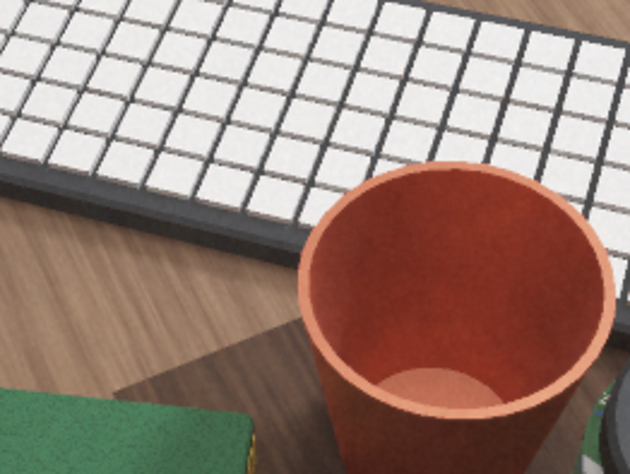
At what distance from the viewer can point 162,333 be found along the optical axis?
1.629 ft

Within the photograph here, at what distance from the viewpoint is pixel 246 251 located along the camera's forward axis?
1.673 ft

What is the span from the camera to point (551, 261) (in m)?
0.424

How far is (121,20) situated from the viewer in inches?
22.33

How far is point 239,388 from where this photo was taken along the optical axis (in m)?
0.482

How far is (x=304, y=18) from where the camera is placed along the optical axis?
0.564 m
